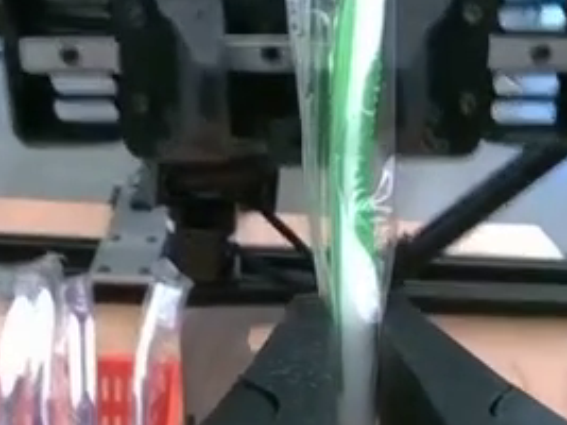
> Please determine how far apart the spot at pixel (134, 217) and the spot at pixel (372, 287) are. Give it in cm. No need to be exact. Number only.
53
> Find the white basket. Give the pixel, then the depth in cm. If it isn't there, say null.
null
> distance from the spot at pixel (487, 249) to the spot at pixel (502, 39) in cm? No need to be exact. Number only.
48
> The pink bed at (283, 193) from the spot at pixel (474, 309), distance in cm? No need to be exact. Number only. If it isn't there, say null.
null
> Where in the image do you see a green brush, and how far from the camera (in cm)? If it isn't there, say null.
(345, 132), 11 cm
